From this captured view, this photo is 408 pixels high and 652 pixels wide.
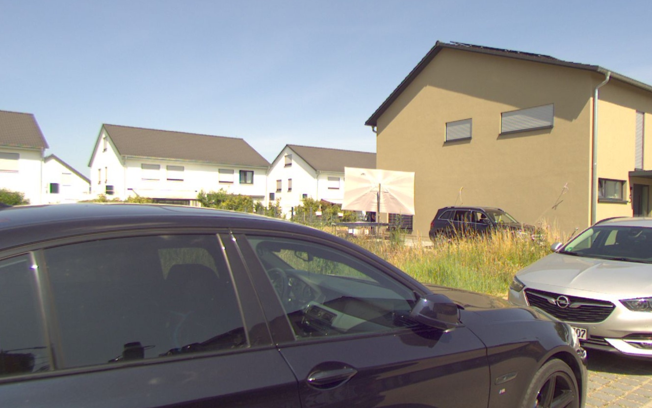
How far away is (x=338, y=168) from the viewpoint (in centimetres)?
5452

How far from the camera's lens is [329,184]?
53915 millimetres

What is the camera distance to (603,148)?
16785 mm

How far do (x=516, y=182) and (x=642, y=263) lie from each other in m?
14.4

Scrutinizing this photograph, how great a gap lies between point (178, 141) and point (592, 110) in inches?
1564

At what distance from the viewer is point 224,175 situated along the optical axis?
4717 cm

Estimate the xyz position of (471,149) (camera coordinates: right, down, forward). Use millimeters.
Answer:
(6267, -2233, 20680)

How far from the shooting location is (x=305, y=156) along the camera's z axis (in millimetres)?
55451

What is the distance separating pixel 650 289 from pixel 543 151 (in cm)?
1462

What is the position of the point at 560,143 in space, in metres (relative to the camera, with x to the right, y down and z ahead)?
(8.51, -2.10, 17.34)

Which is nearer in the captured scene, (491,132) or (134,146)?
(491,132)

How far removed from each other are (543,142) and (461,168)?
3941mm

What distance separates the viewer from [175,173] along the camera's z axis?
44.5 metres

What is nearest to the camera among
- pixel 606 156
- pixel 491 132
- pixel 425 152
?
pixel 606 156

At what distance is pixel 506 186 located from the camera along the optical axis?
19.2 m

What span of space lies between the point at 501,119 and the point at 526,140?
1.50 m

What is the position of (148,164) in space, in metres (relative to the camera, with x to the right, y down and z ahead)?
(-15.34, -3.31, 43.19)

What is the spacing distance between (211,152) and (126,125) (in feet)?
28.0

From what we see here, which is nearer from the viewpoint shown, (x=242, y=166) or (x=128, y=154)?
(x=128, y=154)

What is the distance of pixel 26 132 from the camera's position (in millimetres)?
39528

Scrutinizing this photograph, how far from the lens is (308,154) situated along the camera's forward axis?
56258mm

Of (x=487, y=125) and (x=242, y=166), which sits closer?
(x=487, y=125)

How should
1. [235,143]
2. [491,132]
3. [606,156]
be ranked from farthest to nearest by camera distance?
[235,143] > [491,132] > [606,156]
